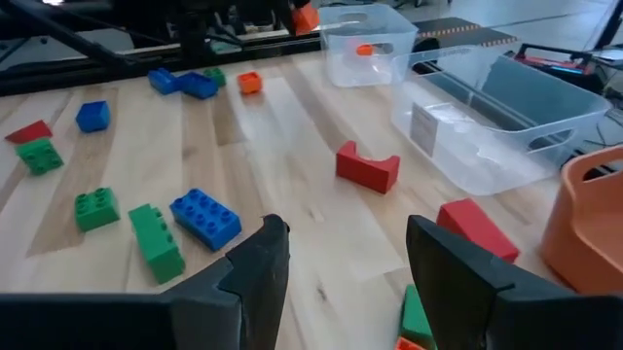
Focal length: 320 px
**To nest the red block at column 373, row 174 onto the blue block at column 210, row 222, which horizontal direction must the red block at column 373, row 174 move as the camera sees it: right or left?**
Left.

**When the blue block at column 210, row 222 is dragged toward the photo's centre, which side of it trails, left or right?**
Left.

